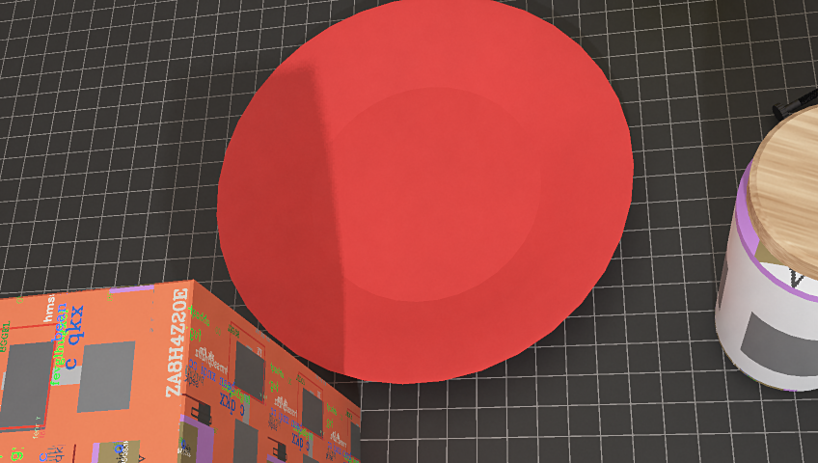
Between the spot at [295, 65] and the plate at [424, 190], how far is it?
Roughly 100 millimetres.
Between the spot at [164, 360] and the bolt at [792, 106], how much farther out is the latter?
Roughly 179 millimetres.
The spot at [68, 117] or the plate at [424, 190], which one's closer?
The plate at [424, 190].
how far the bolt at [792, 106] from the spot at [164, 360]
Roughly 325 millimetres.
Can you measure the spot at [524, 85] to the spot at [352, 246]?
Roughly 120 millimetres.
